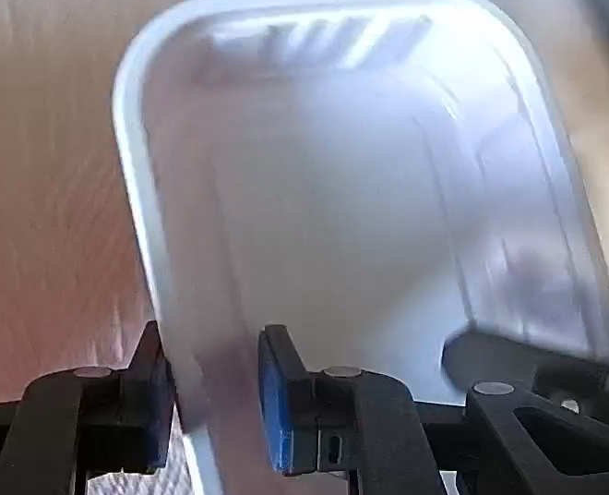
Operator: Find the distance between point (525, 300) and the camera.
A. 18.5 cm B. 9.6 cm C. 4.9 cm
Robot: A
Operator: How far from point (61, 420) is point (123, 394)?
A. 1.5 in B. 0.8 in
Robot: B
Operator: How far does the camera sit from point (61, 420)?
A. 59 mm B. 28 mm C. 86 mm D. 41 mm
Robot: C
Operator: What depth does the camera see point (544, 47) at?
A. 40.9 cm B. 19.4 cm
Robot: A
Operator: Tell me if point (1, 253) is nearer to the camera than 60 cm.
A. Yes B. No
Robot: A
